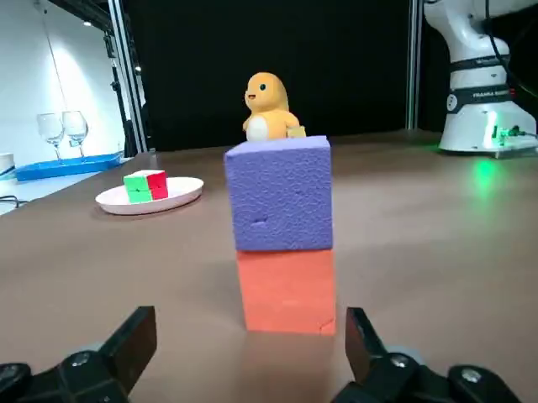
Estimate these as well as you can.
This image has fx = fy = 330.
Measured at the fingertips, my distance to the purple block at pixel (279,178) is 7.4 cm.
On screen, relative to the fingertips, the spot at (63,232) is higher.
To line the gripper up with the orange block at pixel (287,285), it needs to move 1.8 cm right.
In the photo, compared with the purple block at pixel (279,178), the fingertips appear lower.
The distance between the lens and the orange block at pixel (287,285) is 21.0 cm.
